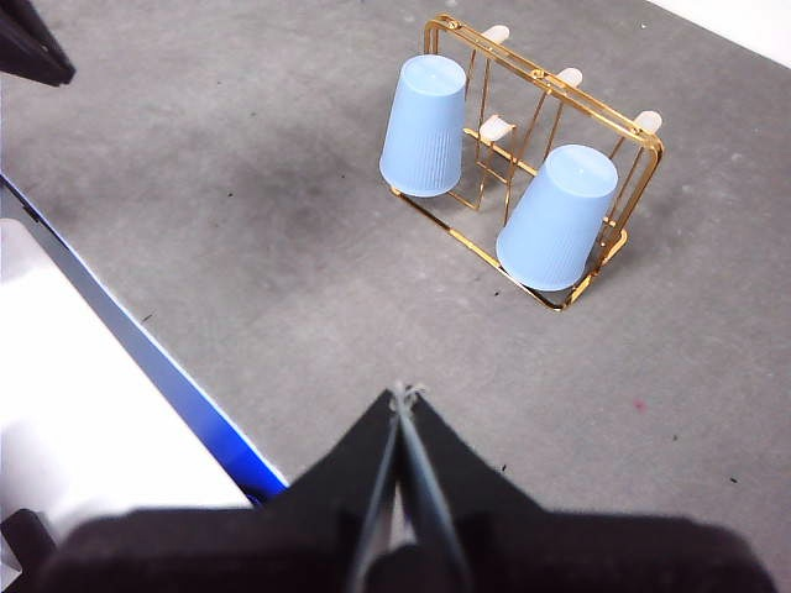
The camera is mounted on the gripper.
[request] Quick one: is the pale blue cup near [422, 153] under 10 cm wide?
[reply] yes
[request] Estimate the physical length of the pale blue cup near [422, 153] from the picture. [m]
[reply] 0.122 m
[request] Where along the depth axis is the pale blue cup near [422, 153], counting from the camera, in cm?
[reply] 49.6 cm
